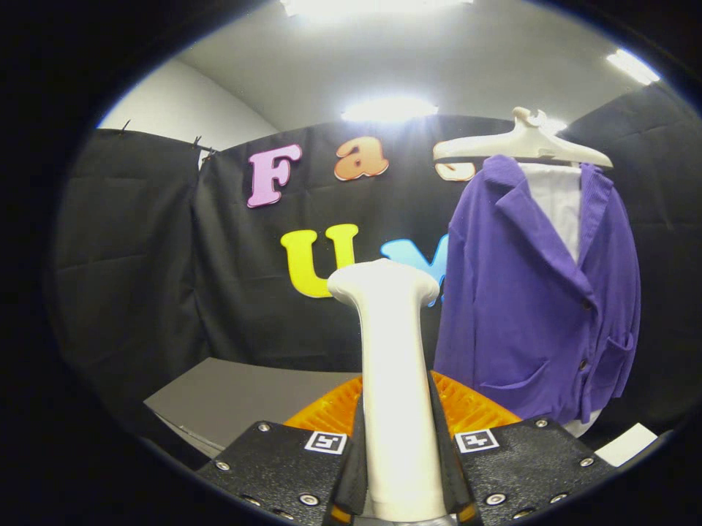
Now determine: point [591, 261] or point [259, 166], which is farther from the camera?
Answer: point [259, 166]
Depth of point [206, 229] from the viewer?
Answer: 0.903 m
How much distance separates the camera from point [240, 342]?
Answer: 0.908 m
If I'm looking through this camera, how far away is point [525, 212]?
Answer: 0.257 m
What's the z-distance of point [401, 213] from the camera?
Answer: 0.936 m
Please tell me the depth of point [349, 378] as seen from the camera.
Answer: 0.416 m
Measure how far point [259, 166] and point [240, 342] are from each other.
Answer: 0.882 m
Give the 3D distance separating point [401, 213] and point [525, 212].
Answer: 0.696 m
